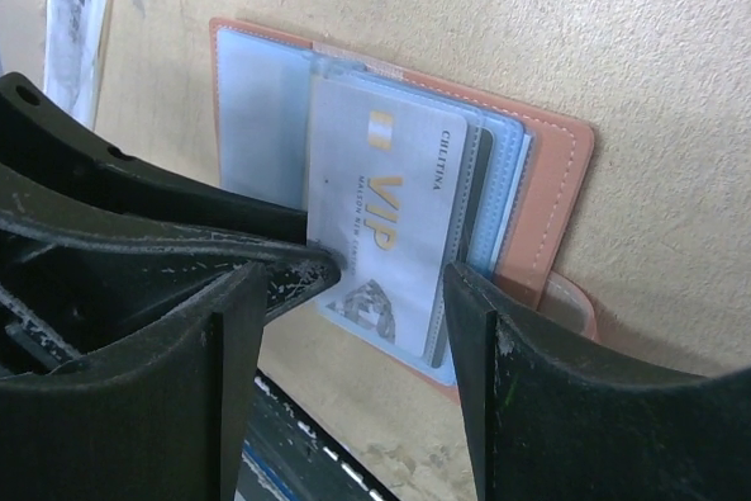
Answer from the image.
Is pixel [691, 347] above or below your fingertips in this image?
Below.

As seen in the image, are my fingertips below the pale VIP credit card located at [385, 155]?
Yes.

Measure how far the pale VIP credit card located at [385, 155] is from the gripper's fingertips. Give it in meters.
0.037 meters.

